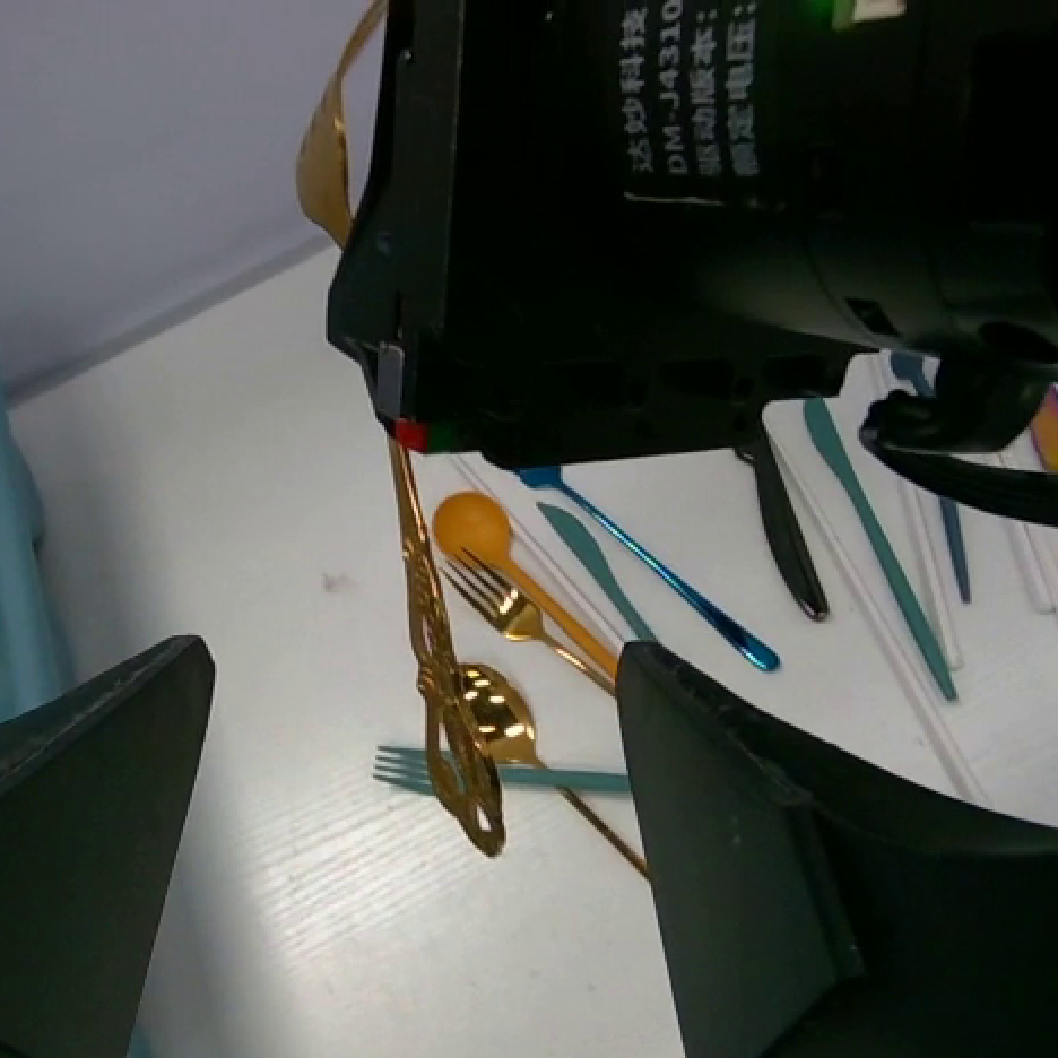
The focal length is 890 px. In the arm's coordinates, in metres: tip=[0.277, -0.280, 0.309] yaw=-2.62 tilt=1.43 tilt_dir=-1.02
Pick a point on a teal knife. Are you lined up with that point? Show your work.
Teal knife: at (819, 417)
Where the gripper would land, going straight down: (569, 922)
Error right in the picture ≈ 0.154 m
Error up in the picture ≈ 0.252 m
Picture right, in the arm's axes = (cos(yaw), sin(yaw)) = (cos(-2.62), sin(-2.62)) = (-0.867, -0.498)
Picture up, in the arm's axes = (-sin(yaw), cos(yaw)) = (0.498, -0.867)
Move = error right × picture right + error up × picture up = 0.154 × (-0.867, -0.498) + 0.252 × (0.498, -0.867) = (-0.008, -0.295) m
Goal = tip + move = (0.277, -0.280) + (-0.008, -0.295) = (0.269, -0.575) m
Length of the move = √((-0.008)² + (-0.295)²) = 0.295 m
Lined up (within 0.02 m)? 0.295 ≥ 0.02, so no
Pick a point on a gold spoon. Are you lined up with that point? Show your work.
Gold spoon: at (503, 713)
Where the gripper would land, going straight down: (569, 922)
Error right in the picture ≈ -0.025 m
Error up in the picture ≈ 0.094 m
Picture right, in the arm's axes = (cos(yaw), sin(yaw)) = (cos(-2.62), sin(-2.62)) = (-0.867, -0.498)
Picture up, in the arm's axes = (-sin(yaw), cos(yaw)) = (0.498, -0.867)
Move = error right × picture right + error up × picture up = -0.025 × (-0.867, -0.498) + 0.094 × (0.498, -0.867) = (0.068, -0.069) m
Goal = tip + move = (0.277, -0.280) + (0.068, -0.069) = (0.345, -0.349) m
Length of the move = √(0.068² + (-0.069)²) = 0.097 m
Lined up (within 0.02 m)? 0.097 ≥ 0.02, so no
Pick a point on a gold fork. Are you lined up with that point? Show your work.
Gold fork: at (487, 588)
Where the gripper would land, going straight down: (569, 922)
Error right in the picture ≈ -0.033 m
Error up in the picture ≈ 0.168 m
Picture right, in the arm's axes = (cos(yaw), sin(yaw)) = (cos(-2.62), sin(-2.62)) = (-0.867, -0.498)
Picture up, in the arm's axes = (-sin(yaw), cos(yaw)) = (0.498, -0.867)
Move = error right × picture right + error up × picture up = -0.033 × (-0.867, -0.498) + 0.168 × (0.498, -0.867) = (0.112, -0.129) m
Goal = tip + move = (0.277, -0.280) + (0.112, -0.129) = (0.389, -0.409) m
Length of the move = √(0.112² + (-0.129)²) = 0.171 m
Lined up (within 0.02 m)? 0.171 ≥ 0.02, so no
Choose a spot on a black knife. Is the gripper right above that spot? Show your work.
Black knife: at (778, 514)
Where the gripper would land, going straight down: (569, 922)
Error right in the picture ≈ 0.122 m
Error up in the picture ≈ 0.192 m
Picture right, in the arm's axes = (cos(yaw), sin(yaw)) = (cos(-2.62), sin(-2.62)) = (-0.867, -0.498)
Picture up, in the arm's axes = (-sin(yaw), cos(yaw)) = (0.498, -0.867)
Move = error right × picture right + error up × picture up = 0.122 × (-0.867, -0.498) + 0.192 × (0.498, -0.867) = (-0.010, -0.227) m
Goal = tip + move = (0.277, -0.280) + (-0.010, -0.227) = (0.267, -0.507) m
Length of the move = √((-0.010)² + (-0.227)²) = 0.227 m
Lined up (within 0.02 m)? 0.227 ≥ 0.02, so no
